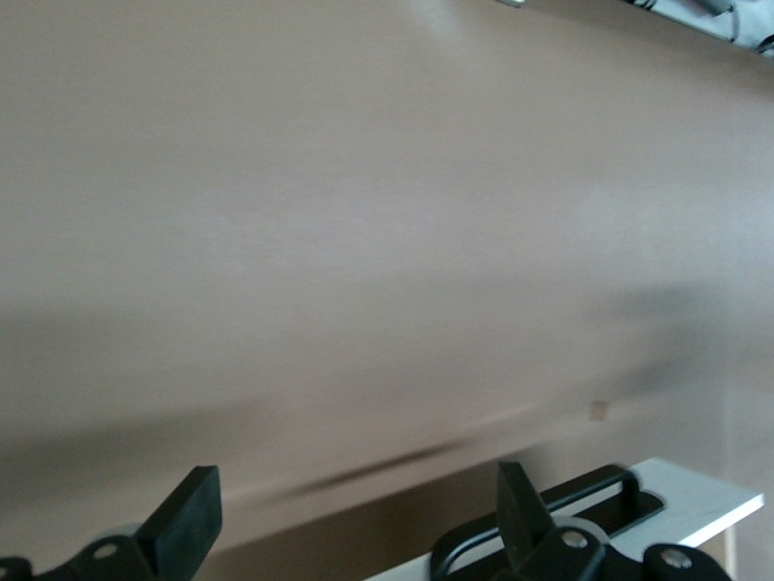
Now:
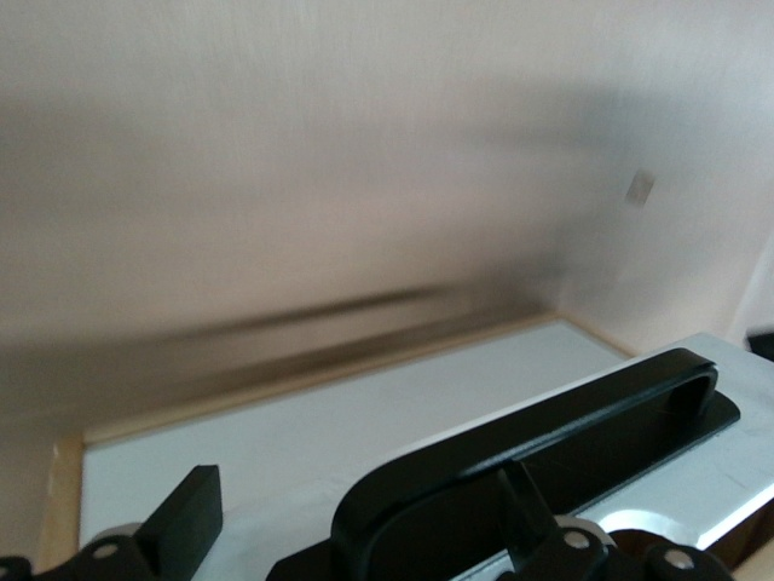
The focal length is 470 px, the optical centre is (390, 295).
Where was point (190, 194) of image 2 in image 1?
[318, 483]
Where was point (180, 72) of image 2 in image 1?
[315, 423]
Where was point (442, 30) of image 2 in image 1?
[445, 363]
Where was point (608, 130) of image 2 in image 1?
[563, 382]
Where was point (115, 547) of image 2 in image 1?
on the gripper
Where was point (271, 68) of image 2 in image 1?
[358, 408]
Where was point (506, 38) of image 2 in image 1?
[483, 355]
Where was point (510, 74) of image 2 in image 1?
[490, 372]
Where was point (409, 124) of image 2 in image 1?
[434, 415]
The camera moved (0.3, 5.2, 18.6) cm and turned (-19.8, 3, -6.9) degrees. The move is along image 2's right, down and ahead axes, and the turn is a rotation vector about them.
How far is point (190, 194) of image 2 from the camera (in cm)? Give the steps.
Same point in image 1: (318, 483)
Lens distortion: small
Corrected for the turn = (318, 483) rotated by (19.8, -3, 6.9) degrees = (287, 302)
Disparity in y = 302 − 194 = 108 px
Pixels from centre = 302 − 295 = 7 px
Depth = (focal length × move down − pixels from centre × move ahead) ÷ disparity = (470 × 5.2 − 7 × 18.6) ÷ 108 = (2444 − 130.2) ÷ 108 = 2313.8 ÷ 108 = 21.4 cm
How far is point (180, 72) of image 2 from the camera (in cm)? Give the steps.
Same point in image 1: (315, 423)
Lens distortion: small
Corrected for the turn = (315, 423) rotated by (19.8, -3, 6.9) degrees = (287, 247)
Disparity in y = 247 − 72 = 175 px
Pixels from centre = 247 − 295 = -48 px
Depth = (focal length × move down − pixels from centre × move ahead) ÷ disparity = (470 × 5.2 − (-48) × 18.6) ÷ 175 = (2444 − (-892.8)) ÷ 175 = 3336.8 ÷ 175 = 19.1 cm
